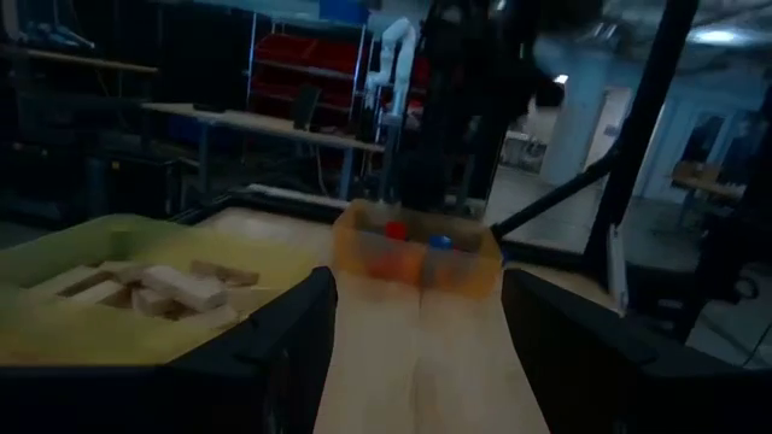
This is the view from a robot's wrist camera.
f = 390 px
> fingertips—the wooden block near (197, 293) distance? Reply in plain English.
12.5 inches away.
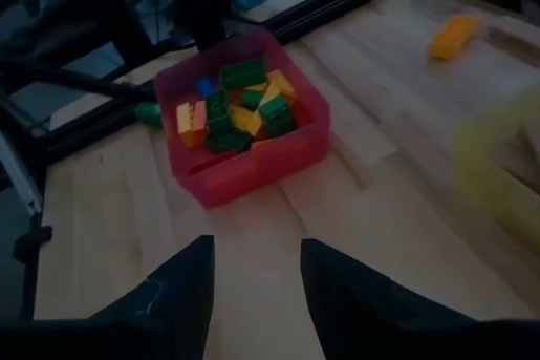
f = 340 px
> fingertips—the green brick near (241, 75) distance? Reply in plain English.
16.1 inches away.
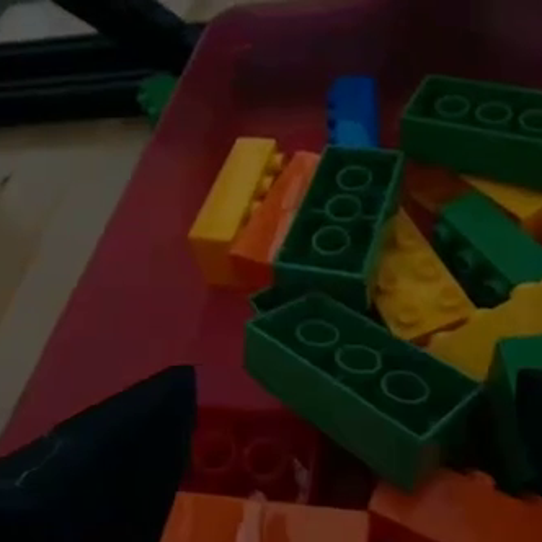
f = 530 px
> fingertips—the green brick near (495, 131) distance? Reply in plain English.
5.1 inches away.
